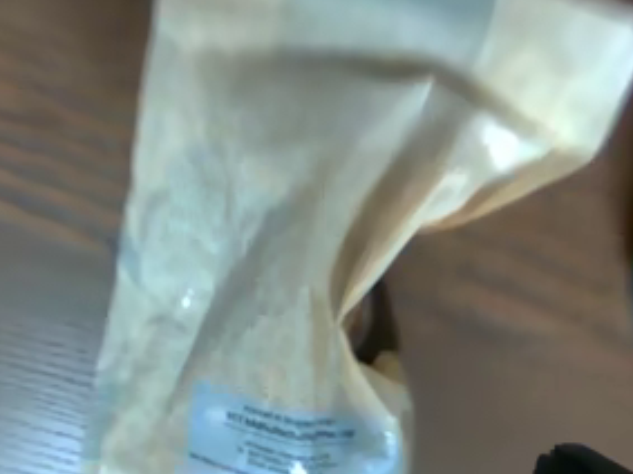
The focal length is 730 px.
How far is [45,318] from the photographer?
0.858 feet

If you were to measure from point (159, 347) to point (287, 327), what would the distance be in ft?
0.176

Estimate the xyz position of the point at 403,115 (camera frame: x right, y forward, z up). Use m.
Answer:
(0.026, 0.235, 0.038)

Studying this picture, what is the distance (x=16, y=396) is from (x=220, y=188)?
111mm

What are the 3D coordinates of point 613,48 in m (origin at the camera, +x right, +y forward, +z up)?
(0.080, 0.214, 0.052)

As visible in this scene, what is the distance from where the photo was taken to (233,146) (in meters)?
0.251

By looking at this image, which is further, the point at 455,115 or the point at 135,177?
the point at 135,177

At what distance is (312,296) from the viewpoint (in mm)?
229

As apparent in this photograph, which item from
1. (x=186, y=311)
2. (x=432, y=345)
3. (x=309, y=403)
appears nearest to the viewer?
(x=309, y=403)

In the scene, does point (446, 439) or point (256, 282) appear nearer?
point (256, 282)

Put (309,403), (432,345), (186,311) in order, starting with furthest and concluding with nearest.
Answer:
(432,345)
(186,311)
(309,403)

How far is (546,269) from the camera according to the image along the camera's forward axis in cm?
29.8

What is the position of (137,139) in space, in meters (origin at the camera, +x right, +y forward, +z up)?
(-0.066, 0.260, 0.036)

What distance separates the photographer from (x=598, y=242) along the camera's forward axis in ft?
0.987

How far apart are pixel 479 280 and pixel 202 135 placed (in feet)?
0.394

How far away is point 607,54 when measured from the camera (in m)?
0.216

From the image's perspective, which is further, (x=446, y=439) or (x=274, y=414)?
(x=446, y=439)

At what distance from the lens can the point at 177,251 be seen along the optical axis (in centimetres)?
25.6

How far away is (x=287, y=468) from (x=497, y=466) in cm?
10.7

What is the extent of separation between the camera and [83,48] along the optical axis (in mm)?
256

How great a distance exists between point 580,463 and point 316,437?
14.5 centimetres

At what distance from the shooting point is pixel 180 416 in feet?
0.807

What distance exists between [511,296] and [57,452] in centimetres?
18.4
